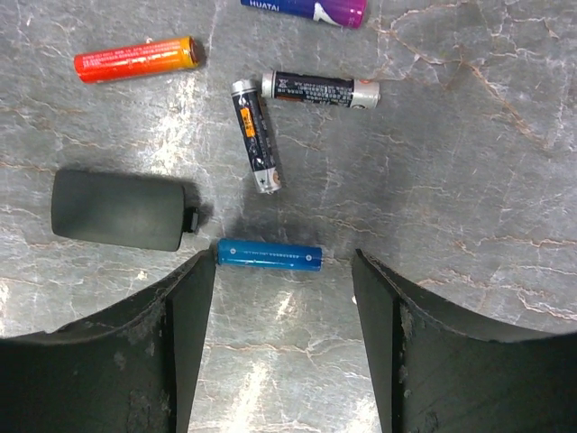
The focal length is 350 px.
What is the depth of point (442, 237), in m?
0.150
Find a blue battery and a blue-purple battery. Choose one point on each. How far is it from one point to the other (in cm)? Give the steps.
Blue battery: at (243, 253), depth: about 14.3 cm
Blue-purple battery: at (339, 13), depth: about 11.9 cm
Offset across the image: about 9.1 cm
Depth offset = 14.3 - 11.9 = 2.4 cm
Straight-line distance = sqrt(offset across the image^2 + depth offset^2) = sqrt(9.1^2 + 2.4^2) = 9.4 cm
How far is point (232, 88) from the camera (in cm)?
12.8
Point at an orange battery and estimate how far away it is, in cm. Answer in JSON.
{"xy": [163, 56], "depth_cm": 12.3}
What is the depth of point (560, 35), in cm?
12.8
